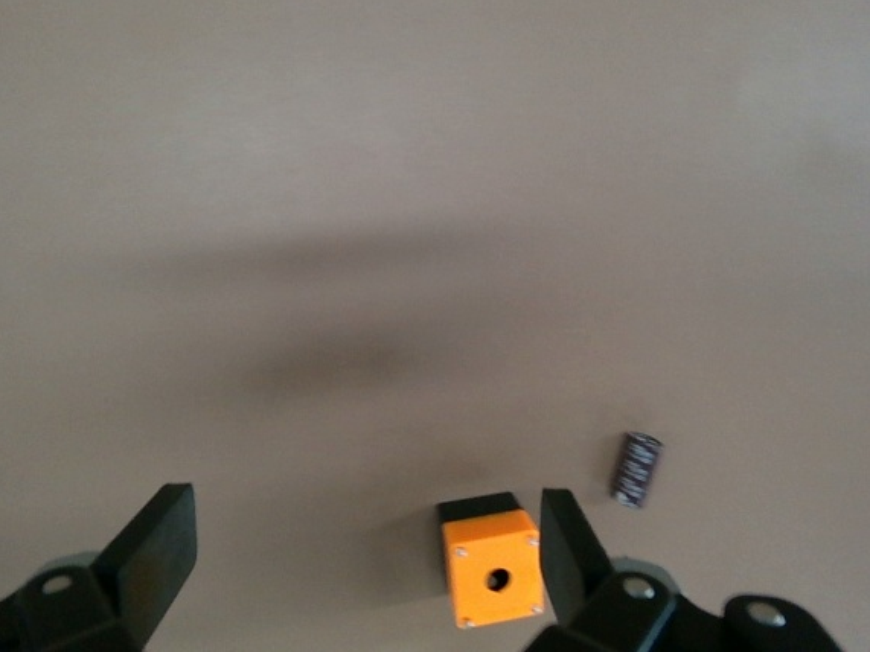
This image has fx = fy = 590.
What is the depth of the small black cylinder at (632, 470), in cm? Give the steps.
Real span ≈ 6.6 cm
Edges: (622, 503), (645, 434)
Apparent span = √((645 − 622)² + (503 − 434)²) = 73 px
Depth = focal length × real span / apparent span = 590 × 6.6 / 73 = 53.3 cm
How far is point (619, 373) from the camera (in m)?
0.525
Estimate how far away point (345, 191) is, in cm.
46.2
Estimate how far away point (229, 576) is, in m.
0.500
